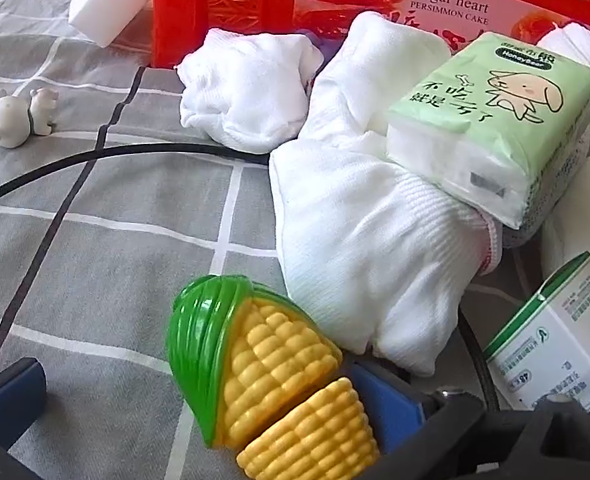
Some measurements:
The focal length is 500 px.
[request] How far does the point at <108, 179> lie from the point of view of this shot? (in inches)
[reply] Roughly 8.3 in.
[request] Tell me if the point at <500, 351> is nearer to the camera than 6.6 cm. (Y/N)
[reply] N.
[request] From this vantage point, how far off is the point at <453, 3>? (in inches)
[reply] Roughly 10.3 in.
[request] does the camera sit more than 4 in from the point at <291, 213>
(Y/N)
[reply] Y.
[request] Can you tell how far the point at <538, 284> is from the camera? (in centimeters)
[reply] Roughly 20.6 cm.
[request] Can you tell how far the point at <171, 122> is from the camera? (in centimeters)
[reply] Roughly 24.6 cm.
